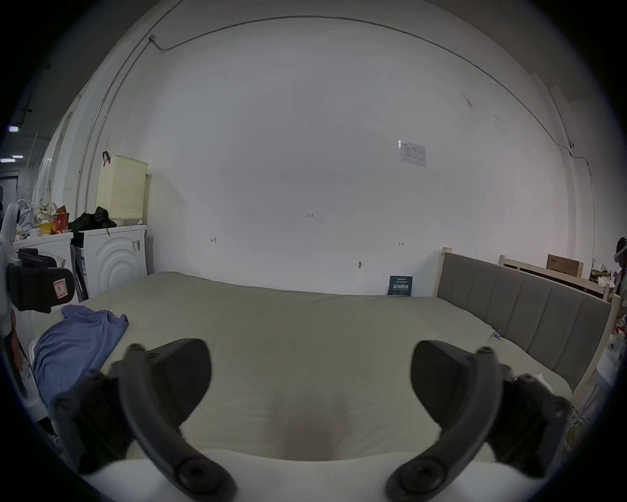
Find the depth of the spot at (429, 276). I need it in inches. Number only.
45.1
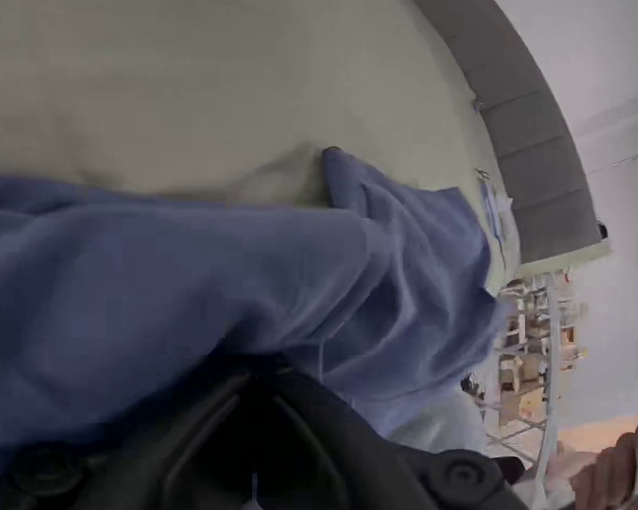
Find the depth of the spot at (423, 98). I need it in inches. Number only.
15.5
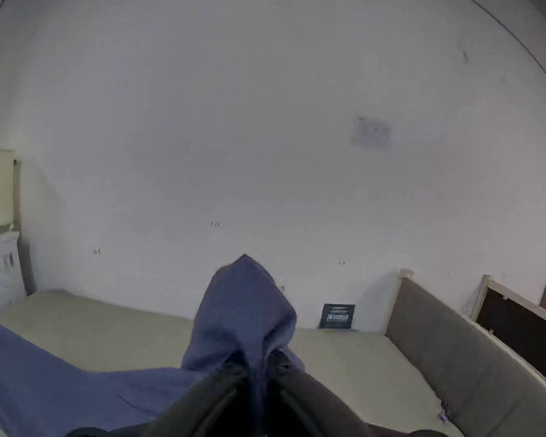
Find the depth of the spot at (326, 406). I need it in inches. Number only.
2.3
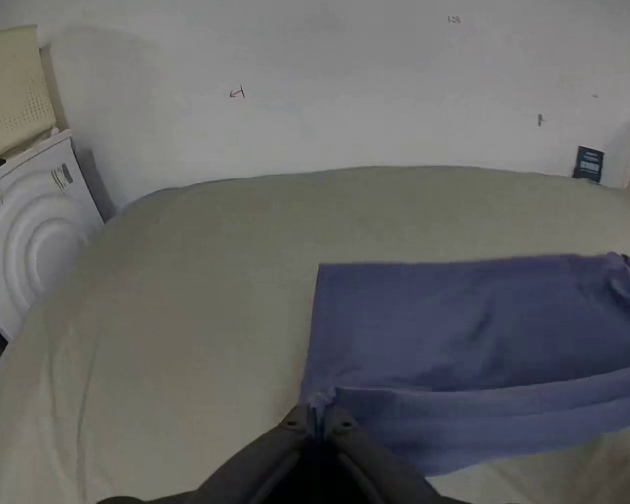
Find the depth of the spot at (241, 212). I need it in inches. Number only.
24.4
